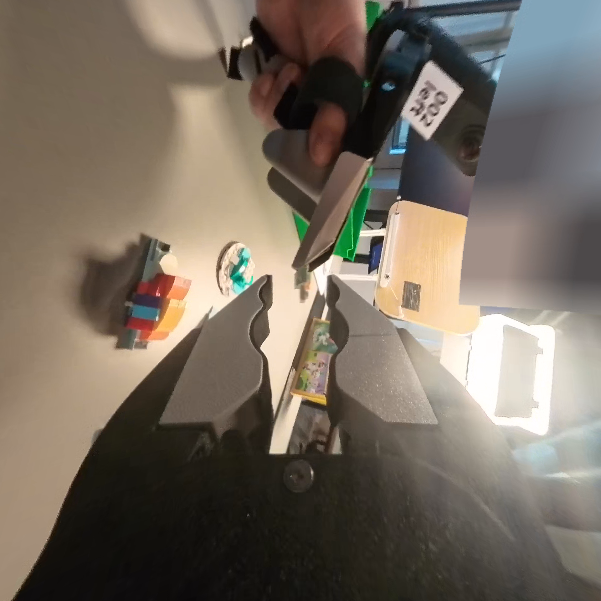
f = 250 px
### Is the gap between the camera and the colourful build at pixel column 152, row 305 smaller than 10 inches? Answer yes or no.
Yes

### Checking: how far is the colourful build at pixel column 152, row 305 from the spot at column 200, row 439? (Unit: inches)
5.3 inches

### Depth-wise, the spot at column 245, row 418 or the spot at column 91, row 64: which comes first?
The spot at column 245, row 418

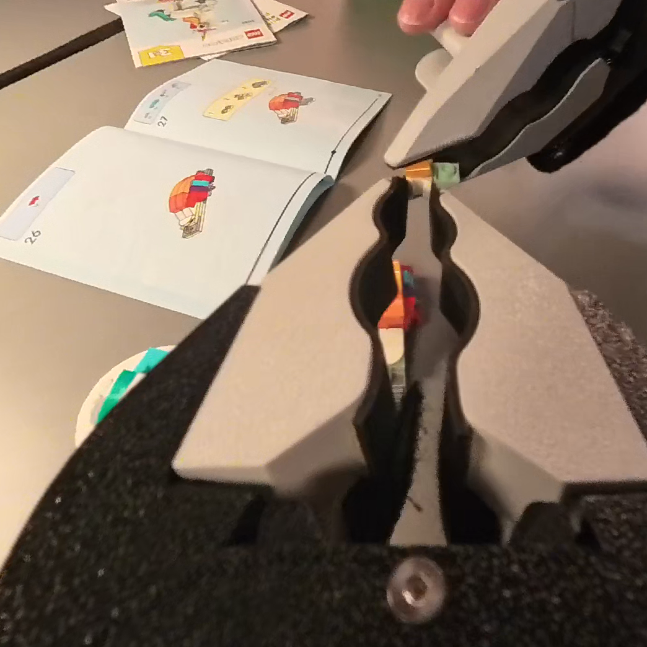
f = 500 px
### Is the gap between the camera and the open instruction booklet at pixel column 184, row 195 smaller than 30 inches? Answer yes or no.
Yes

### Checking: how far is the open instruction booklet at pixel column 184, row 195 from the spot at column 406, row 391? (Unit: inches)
7.3 inches

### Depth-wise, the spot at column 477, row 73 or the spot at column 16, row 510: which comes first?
The spot at column 477, row 73

